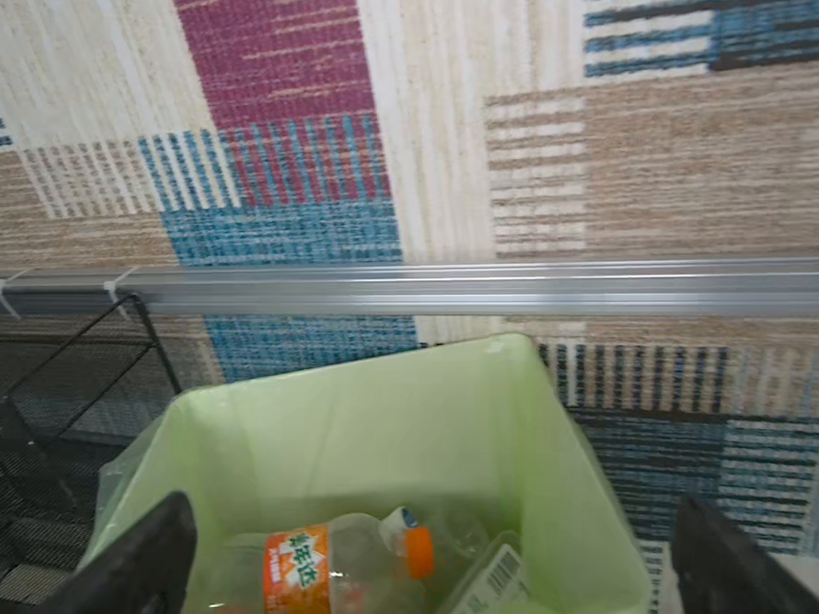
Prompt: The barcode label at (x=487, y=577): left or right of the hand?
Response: Right

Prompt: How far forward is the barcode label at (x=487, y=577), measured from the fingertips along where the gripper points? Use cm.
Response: About 14.3 cm

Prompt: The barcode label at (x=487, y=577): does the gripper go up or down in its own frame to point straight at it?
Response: Down

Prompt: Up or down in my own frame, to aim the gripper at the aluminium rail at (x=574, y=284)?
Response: Down

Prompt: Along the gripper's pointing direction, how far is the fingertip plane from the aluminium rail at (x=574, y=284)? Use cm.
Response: About 22.9 cm

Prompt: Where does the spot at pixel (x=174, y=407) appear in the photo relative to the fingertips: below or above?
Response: Above

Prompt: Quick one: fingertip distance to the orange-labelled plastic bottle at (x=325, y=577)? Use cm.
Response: About 27.9 cm

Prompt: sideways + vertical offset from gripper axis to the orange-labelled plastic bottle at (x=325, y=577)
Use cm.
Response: Left: 7.0 cm, down: 23.3 cm

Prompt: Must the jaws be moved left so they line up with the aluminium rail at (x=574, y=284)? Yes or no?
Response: No

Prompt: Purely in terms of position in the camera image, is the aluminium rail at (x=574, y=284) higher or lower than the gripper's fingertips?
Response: Higher

